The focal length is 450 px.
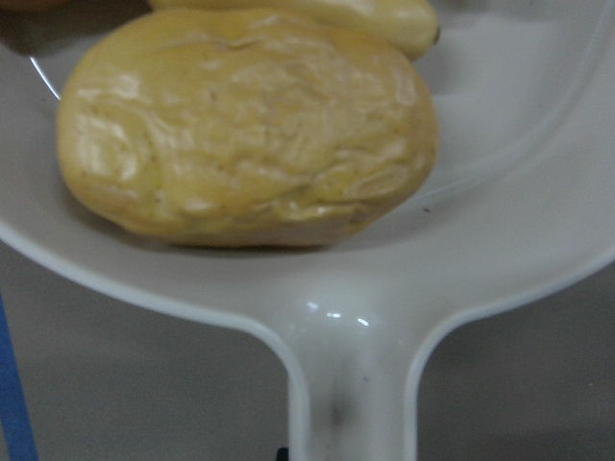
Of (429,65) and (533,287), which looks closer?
(533,287)

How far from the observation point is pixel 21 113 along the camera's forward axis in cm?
12.7

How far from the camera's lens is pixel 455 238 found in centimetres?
13.6

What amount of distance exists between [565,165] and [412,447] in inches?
4.00

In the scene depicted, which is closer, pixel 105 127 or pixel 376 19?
pixel 105 127

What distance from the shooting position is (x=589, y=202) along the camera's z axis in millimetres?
130

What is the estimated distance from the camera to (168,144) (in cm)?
9.9

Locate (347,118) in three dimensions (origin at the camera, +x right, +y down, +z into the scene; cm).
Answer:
(0.9, -2.7, 10.5)

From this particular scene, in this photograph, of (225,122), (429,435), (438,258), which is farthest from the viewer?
(429,435)

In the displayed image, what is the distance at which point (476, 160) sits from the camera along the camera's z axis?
160mm

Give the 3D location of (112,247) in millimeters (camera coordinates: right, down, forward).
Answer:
(-47, 3, 108)

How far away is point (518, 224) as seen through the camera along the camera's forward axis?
136 millimetres

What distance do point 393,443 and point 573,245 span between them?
0.070 metres

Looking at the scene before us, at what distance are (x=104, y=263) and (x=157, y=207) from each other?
1.7 cm

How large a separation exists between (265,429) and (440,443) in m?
0.073

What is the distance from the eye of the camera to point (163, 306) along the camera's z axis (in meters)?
0.096

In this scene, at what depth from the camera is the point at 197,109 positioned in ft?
0.327

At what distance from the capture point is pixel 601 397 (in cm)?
18.9

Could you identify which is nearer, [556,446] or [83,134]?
[83,134]

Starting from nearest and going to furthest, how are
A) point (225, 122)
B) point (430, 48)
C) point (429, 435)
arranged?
point (225, 122) < point (430, 48) < point (429, 435)

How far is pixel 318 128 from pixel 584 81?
11.2 cm

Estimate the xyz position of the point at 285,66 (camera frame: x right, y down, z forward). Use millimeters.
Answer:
(-5, -39, 105)

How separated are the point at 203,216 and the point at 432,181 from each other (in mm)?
89
